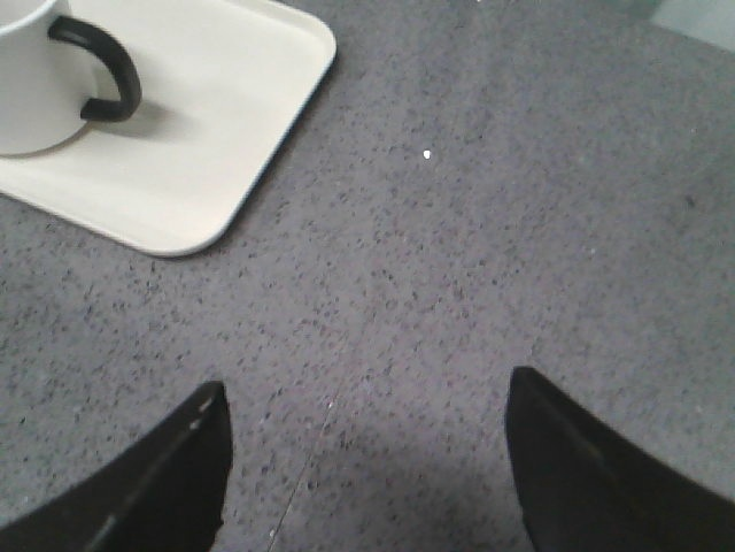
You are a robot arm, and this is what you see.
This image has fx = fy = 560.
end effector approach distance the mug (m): 0.214
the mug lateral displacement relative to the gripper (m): 0.170 to the left
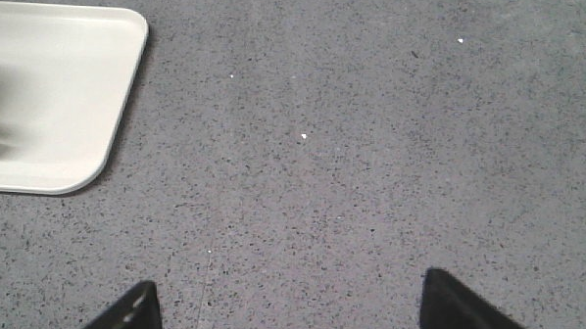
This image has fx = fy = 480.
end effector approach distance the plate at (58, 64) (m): 0.368
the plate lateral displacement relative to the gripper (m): 0.222 to the left
